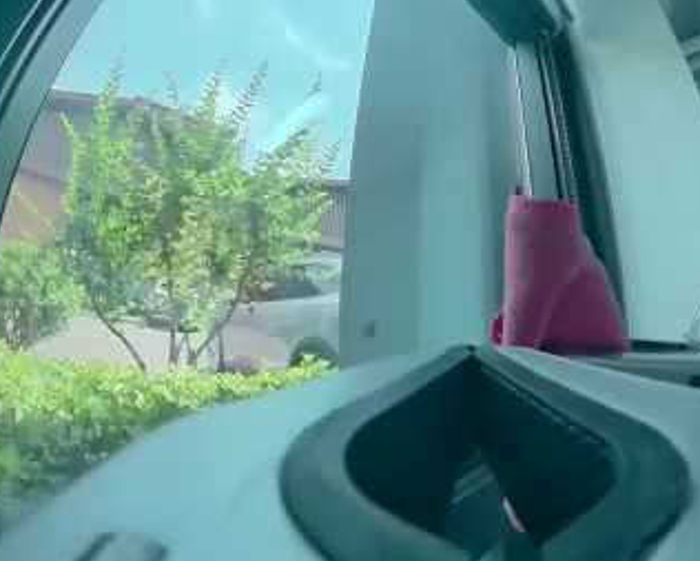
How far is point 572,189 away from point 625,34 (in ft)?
1.320

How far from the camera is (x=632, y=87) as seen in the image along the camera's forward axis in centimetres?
41.8

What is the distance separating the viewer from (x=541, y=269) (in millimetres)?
124

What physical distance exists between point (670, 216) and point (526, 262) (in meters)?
0.536

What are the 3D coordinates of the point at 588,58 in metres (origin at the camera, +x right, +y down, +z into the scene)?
(0.502, -0.471, 0.489)

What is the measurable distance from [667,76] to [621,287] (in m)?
0.433

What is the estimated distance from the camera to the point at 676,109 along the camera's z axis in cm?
35.3

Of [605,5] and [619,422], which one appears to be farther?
[605,5]

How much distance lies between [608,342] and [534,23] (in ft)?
2.422

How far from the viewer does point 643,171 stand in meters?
0.424

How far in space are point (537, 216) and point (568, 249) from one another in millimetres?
20

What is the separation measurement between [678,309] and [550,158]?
363 mm

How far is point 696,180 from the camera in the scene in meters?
0.345

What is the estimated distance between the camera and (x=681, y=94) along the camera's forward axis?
1.117ft

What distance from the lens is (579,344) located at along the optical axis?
0.433 feet

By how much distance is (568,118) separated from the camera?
0.509 m

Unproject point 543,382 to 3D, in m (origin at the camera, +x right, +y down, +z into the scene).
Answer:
(0.048, 0.030, 0.080)

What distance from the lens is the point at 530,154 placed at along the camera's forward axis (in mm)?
553

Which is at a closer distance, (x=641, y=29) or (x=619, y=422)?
(x=619, y=422)

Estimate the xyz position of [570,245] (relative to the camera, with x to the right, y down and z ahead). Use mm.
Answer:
(92, -11, 122)
